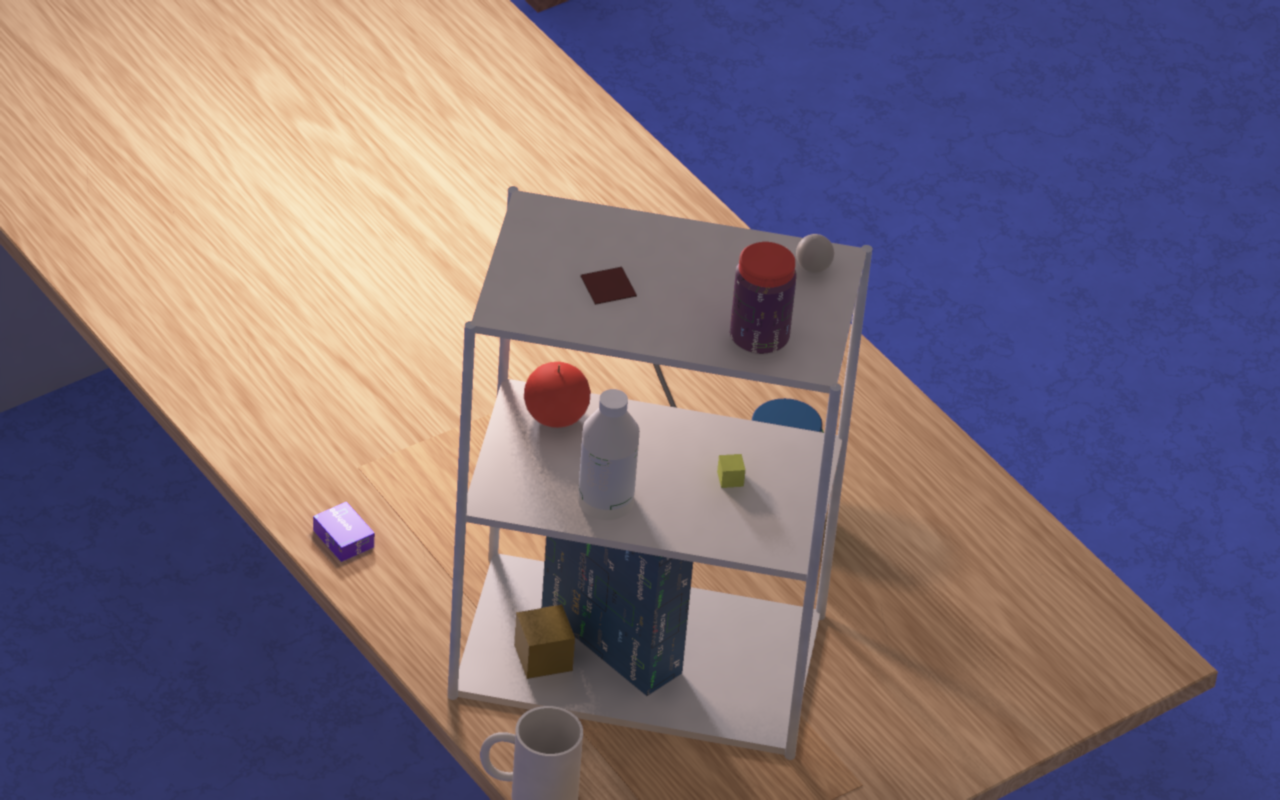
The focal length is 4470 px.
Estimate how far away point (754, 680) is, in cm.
497.1
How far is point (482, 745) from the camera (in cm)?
479.6
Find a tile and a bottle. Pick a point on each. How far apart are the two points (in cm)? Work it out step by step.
Tile: pixel (608, 285), depth ≈ 461.3 cm
Bottle: pixel (609, 459), depth ≈ 469.3 cm
Difference in the image plane ≈ 18.1 cm
Depth difference = 469.3 − 461.3 = 8.0 cm
Straight-line distance = √(difference in the image plane² + depth difference²) = √(18.1² + 8.0²) = 19.8 cm
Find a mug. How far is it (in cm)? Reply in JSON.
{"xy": [541, 755], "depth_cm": 474.6}
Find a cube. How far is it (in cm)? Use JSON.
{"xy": [731, 470], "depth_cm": 478.5}
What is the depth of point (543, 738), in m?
4.83
